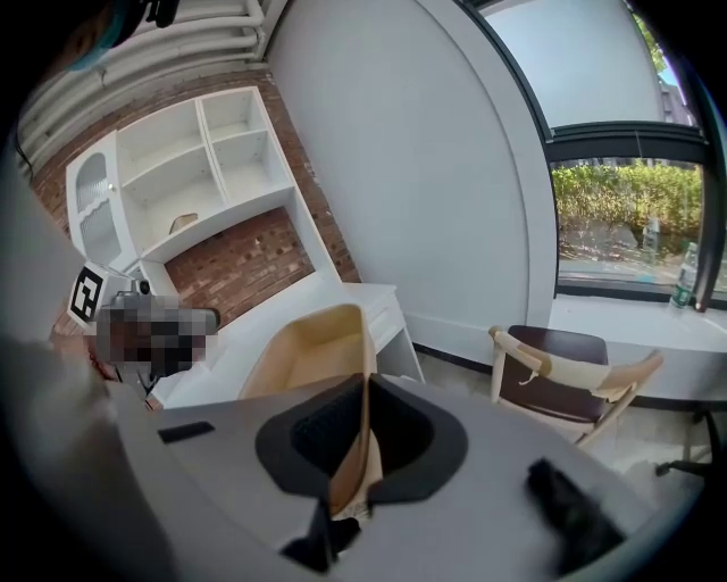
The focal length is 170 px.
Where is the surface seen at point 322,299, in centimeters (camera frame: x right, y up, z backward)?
(-19.9, -4.2, -73.8)

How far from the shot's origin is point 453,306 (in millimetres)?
811

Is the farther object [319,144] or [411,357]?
[319,144]

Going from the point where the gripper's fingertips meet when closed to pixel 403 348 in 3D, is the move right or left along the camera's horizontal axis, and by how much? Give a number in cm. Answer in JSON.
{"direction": "right", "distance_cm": 16.4}

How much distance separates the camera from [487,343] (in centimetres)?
74.2

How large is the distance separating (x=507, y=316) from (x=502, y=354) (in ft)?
1.369

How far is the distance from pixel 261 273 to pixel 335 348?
3.059 feet

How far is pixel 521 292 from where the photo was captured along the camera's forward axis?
0.523m

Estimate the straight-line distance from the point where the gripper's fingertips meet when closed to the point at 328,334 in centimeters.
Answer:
8.6

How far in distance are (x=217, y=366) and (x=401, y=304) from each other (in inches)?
41.01

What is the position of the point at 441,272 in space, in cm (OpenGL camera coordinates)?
(35.1, 8.4, -77.1)

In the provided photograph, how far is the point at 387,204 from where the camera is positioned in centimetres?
78.4

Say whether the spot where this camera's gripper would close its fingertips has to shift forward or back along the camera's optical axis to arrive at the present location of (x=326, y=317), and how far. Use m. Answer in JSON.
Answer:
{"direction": "forward", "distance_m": 0.070}

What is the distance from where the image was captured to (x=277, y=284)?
95.4 centimetres

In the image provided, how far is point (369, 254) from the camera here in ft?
3.573

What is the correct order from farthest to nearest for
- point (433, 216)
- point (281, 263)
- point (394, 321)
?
1. point (281, 263)
2. point (433, 216)
3. point (394, 321)

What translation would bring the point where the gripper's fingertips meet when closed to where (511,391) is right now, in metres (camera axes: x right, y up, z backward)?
(0.444, -0.255, -0.273)

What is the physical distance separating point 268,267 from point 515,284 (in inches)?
47.53

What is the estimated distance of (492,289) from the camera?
0.615 m

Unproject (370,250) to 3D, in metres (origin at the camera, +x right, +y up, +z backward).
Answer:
(0.023, 0.248, -1.061)

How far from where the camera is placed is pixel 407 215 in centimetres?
74.2

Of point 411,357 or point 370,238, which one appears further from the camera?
point 370,238

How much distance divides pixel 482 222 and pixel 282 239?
1.022m

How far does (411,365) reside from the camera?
741mm

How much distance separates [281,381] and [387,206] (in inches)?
32.96

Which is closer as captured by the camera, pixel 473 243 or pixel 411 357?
pixel 473 243

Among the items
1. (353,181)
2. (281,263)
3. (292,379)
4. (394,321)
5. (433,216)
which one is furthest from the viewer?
(281,263)
